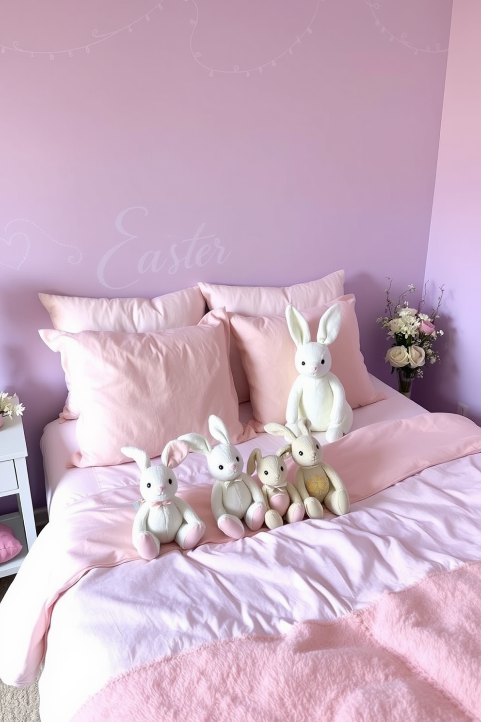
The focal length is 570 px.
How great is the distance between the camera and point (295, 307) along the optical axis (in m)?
2.14

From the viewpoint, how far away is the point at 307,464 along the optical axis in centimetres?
156

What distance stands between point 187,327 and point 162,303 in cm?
17

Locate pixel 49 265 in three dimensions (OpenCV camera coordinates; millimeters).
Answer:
(-651, -326, 1955)

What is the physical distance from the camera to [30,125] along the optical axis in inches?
71.2

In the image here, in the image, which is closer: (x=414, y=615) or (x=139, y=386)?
(x=414, y=615)

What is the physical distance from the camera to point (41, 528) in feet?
7.26

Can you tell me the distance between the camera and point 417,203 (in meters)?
2.50

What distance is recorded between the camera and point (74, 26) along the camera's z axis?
178cm

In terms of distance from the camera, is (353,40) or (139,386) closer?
(139,386)

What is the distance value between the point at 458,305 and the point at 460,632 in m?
1.67

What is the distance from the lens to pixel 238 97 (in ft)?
6.73

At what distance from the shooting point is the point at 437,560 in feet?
4.41

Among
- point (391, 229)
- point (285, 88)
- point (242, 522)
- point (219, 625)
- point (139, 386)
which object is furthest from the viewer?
point (391, 229)

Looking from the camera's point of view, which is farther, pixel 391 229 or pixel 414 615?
pixel 391 229

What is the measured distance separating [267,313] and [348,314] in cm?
31

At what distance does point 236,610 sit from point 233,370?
109 centimetres

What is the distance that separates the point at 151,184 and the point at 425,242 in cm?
128

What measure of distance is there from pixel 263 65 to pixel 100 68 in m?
0.58

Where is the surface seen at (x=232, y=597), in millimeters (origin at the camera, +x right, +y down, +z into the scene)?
(-18, 510, 1239)

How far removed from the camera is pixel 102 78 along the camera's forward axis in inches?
73.0

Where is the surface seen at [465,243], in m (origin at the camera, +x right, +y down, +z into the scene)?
(0.94, -0.49, 2.41)

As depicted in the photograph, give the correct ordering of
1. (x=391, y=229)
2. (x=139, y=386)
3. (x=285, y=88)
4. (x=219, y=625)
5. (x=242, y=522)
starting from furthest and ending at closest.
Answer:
(x=391, y=229) → (x=285, y=88) → (x=139, y=386) → (x=242, y=522) → (x=219, y=625)
